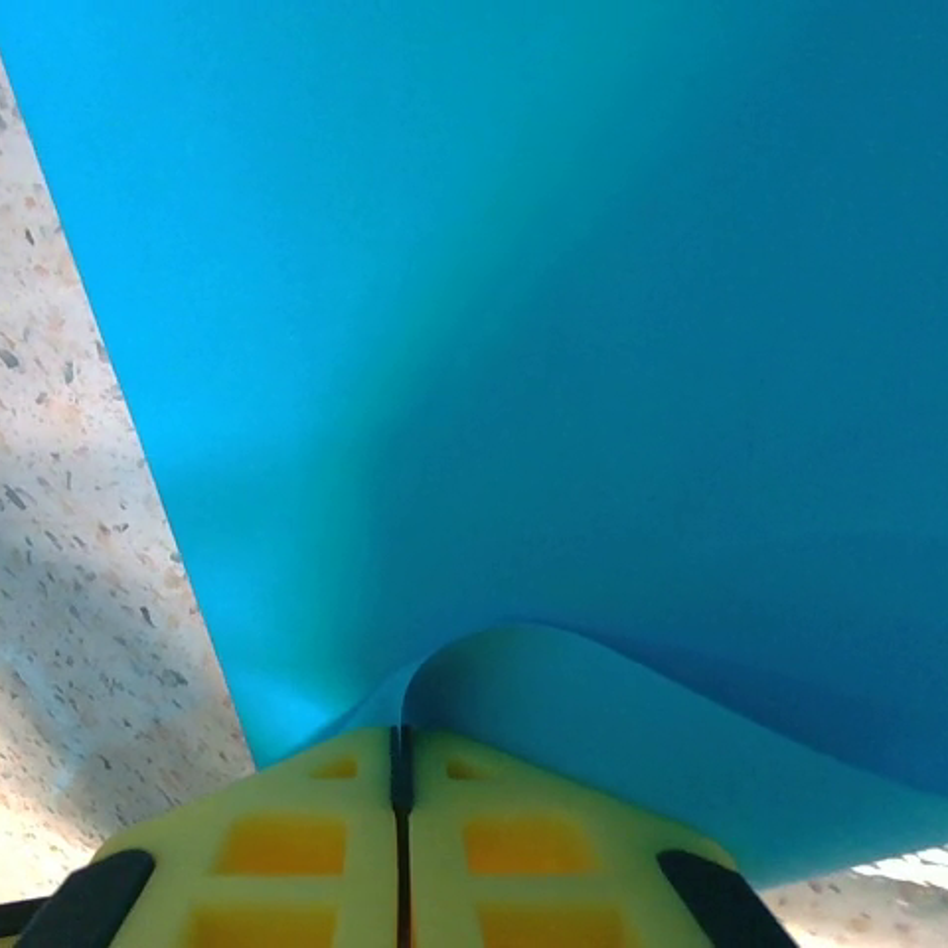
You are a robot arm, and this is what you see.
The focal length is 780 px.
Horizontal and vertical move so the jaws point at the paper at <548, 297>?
Aiming the tool tip at the paper at <548, 297> without moving forward requires 1.1 cm right and 5.8 cm up.
